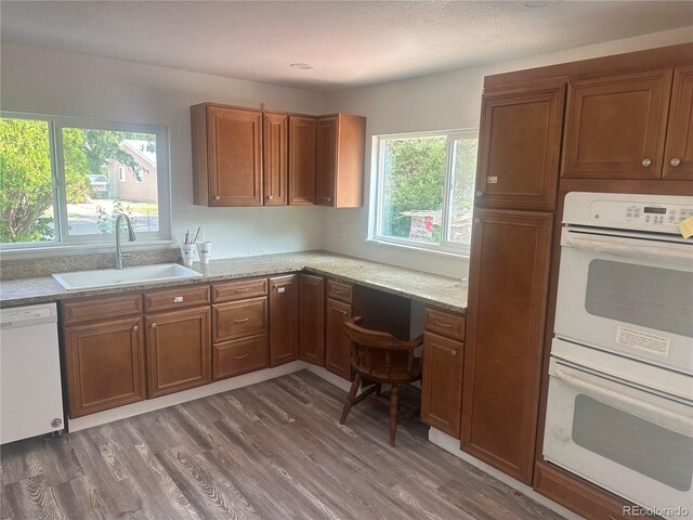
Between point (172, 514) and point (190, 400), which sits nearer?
point (172, 514)

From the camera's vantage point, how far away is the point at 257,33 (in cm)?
246

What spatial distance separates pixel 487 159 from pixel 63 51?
2.76 metres

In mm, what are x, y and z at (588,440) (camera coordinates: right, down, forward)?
(1088, 811, 2090)

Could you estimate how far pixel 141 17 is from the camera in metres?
2.28

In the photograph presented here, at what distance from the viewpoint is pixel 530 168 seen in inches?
86.3

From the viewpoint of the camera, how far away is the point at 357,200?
4.02 m

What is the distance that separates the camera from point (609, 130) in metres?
1.92

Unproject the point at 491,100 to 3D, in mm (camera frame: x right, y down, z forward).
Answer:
(717, -792, 2305)

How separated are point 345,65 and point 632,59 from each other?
1.80m

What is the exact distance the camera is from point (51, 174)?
10.3 ft

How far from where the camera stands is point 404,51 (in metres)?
2.76

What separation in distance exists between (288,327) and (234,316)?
1.61 ft

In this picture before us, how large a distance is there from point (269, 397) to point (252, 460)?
0.80m

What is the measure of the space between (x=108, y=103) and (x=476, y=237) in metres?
2.66

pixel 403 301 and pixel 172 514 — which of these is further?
pixel 403 301

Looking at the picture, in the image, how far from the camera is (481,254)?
2422 millimetres

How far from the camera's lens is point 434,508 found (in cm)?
230

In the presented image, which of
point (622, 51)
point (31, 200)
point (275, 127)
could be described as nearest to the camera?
point (622, 51)

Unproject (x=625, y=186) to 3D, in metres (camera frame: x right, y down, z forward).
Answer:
(1.14, -0.30, 1.90)

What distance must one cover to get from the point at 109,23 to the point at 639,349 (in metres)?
2.90

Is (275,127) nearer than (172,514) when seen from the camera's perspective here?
No

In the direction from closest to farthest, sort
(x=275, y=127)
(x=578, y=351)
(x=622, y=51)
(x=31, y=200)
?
(x=578, y=351) → (x=622, y=51) → (x=31, y=200) → (x=275, y=127)
